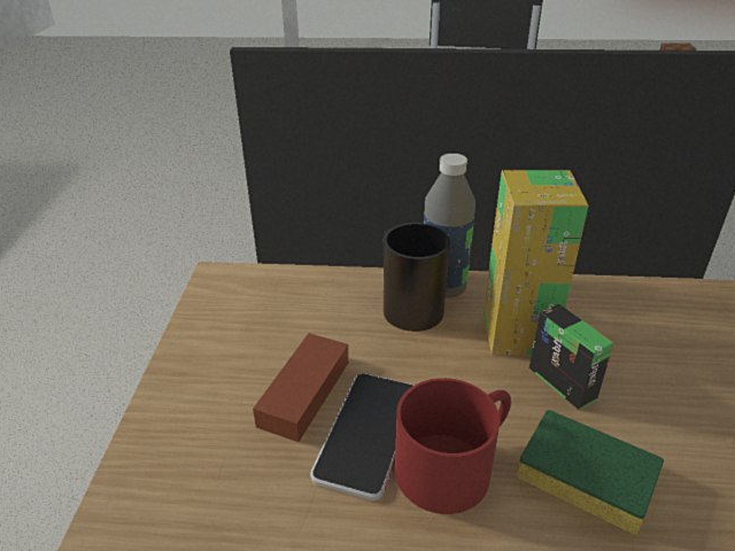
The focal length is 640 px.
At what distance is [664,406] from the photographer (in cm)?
67.2

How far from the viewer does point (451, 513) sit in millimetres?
571

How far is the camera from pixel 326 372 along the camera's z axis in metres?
0.68

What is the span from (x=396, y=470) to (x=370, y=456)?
33mm

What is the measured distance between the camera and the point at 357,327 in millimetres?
775

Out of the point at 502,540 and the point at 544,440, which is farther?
the point at 544,440

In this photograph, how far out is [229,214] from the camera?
2825mm

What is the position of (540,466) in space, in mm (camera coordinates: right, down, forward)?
(154, 171, 577)

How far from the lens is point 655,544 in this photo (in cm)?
54.9

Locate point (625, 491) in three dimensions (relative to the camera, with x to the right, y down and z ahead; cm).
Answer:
(22.1, 18.6, 55.6)

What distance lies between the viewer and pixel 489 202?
118.0cm

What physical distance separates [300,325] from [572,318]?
0.31m

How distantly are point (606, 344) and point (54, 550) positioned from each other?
1481 mm

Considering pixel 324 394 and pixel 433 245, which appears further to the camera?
pixel 433 245

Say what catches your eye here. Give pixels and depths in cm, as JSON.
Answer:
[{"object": "bottle", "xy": [453, 218], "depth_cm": 75.1}, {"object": "box", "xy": [531, 254], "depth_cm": 65.3}, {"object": "sponge", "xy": [590, 470], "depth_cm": 57.4}]

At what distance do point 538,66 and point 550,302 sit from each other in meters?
0.50

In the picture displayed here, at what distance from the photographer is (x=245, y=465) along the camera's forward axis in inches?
24.18
